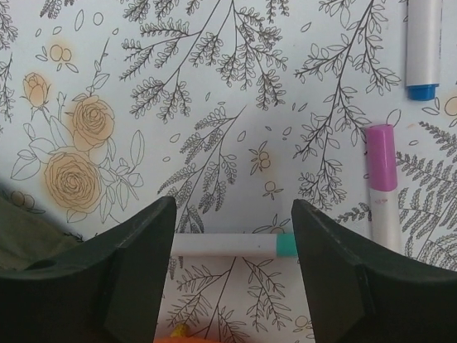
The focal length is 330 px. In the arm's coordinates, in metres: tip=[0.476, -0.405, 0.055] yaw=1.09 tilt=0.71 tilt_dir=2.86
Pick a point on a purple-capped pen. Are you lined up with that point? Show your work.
Purple-capped pen: pixel (382, 184)
Going straight down, the gripper lands at: (243, 189)
Offset right in the image ≈ 0.068 m
Offset up in the image ≈ 0.008 m
Image right, in the arm's axes = (cos(yaw), sin(yaw)) = (cos(1.09), sin(1.09)) = (0.462, 0.887)
Image up, in the arm's axes = (-sin(yaw), cos(yaw)) = (-0.887, 0.462)
Move = offset right × image right + offset up × image up = 0.068 × (0.462, 0.887) + 0.008 × (-0.887, 0.462) = (0.024, 0.064) m
New position = tip + move = (0.476, -0.405) + (0.024, 0.064) = (0.500, -0.341) m
Length of the move = √(0.024² + 0.064²) = 0.068 m
Lined up (within 0.02 m)? 0.068 ≥ 0.02, so no
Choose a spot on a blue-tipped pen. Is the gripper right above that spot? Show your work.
Blue-tipped pen: pixel (423, 31)
Going straight down, the gripper lands at: (243, 189)
Offset right in the image ≈ 0.080 m
Offset up in the image ≈ 0.077 m
Image right, in the arm's axes = (cos(yaw), sin(yaw)) = (cos(1.09), sin(1.09)) = (0.462, 0.887)
Image up, in the arm's axes = (-sin(yaw), cos(yaw)) = (-0.887, 0.462)
Move = offset right × image right + offset up × image up = 0.080 × (0.462, 0.887) + 0.077 × (-0.887, 0.462) = (-0.031, 0.107) m
New position = tip + move = (0.476, -0.405) + (-0.031, 0.107) = (0.445, -0.298) m
Length of the move = √((-0.031)² + 0.107²) = 0.111 m
Lined up (within 0.02 m)? 0.111 ≥ 0.02, so no
